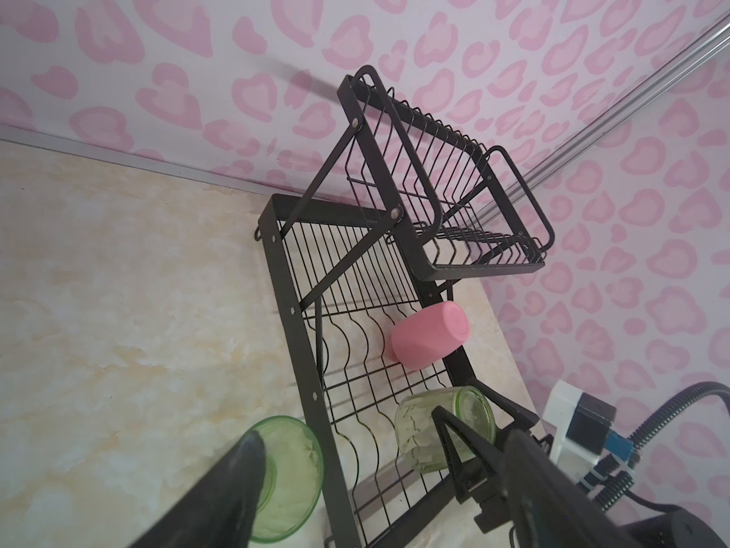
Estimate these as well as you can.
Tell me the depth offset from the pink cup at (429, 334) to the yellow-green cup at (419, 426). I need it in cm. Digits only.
-8.7
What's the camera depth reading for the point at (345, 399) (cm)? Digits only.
40.6
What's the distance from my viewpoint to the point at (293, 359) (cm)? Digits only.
37.6
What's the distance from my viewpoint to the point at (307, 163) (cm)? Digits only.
52.6
